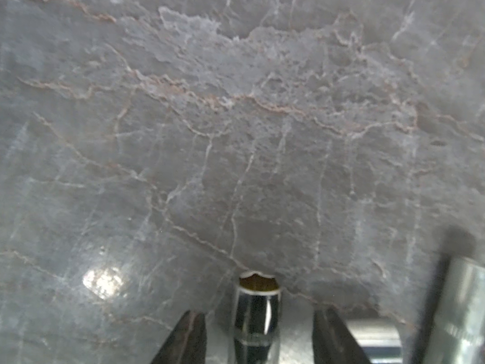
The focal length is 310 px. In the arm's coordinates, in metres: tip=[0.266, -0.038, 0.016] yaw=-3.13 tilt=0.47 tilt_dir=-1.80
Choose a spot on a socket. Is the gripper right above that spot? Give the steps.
Socket: at (255, 334)
Going straight down, the gripper lands at: (258, 322)
Gap right in the picture ≈ -0.002 m
Gap up in the picture ≈ -0.002 m
Picture right, in the arm's axes = (cos(yaw), sin(yaw)) = (cos(-3.13), sin(-3.13)) = (-1.000, -0.012)
Picture up, in the arm's axes = (-sin(yaw), cos(yaw)) = (0.012, -1.000)
Move = gap right × picture right + gap up × picture up = -0.002 × (-1.000, -0.012) + (-0.002) × (0.012, -1.000) = (0.002, 0.002) m
New position = tip + move = (0.266, -0.038) + (0.002, 0.002) = (0.268, -0.036) m
Distance to move = √(0.002² + 0.002²) = 0.003 m
Lined up (within 0.02 m)? 0.003 < 0.02, so yes
